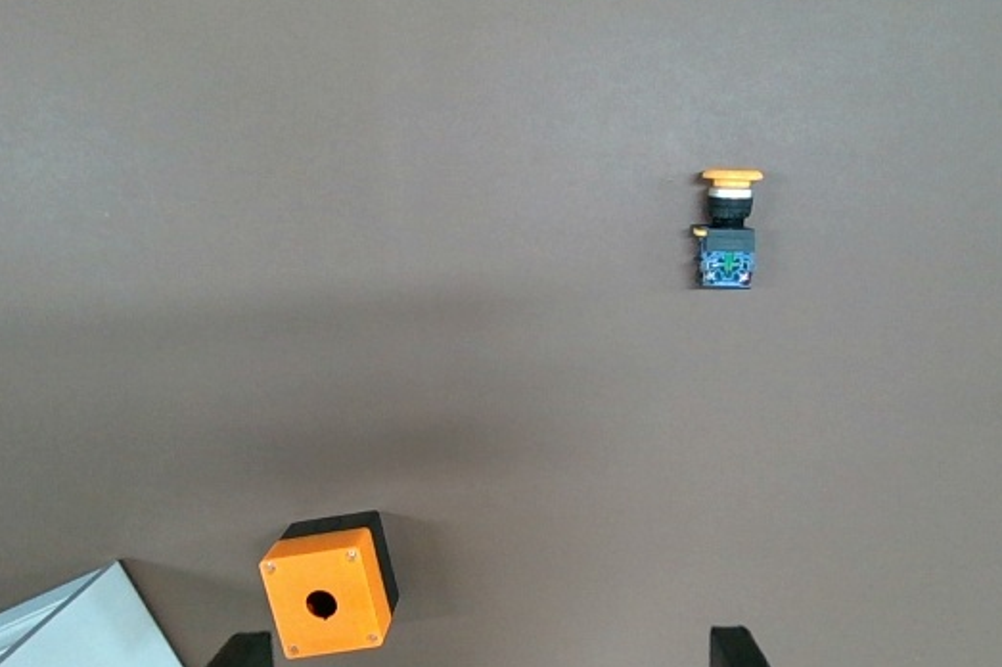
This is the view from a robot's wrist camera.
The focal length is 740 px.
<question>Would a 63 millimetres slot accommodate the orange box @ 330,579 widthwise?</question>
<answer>no</answer>
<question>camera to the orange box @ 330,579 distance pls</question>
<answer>20.2 inches</answer>
